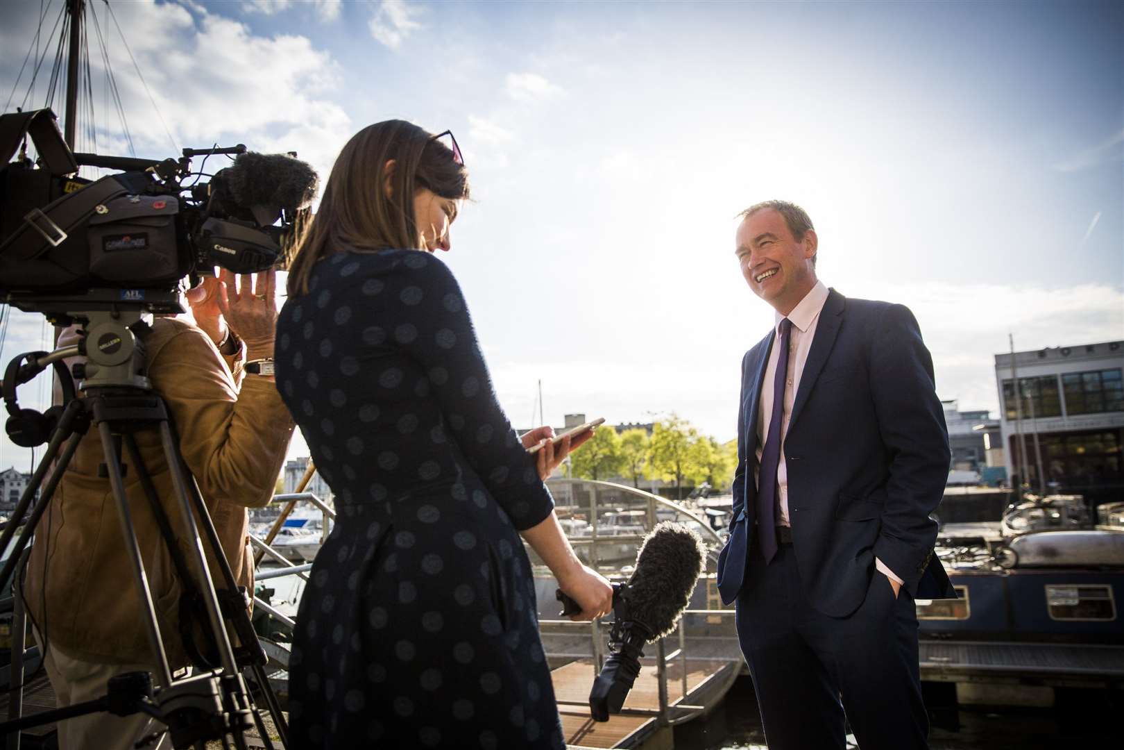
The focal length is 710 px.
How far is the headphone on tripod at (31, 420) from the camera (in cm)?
186.6
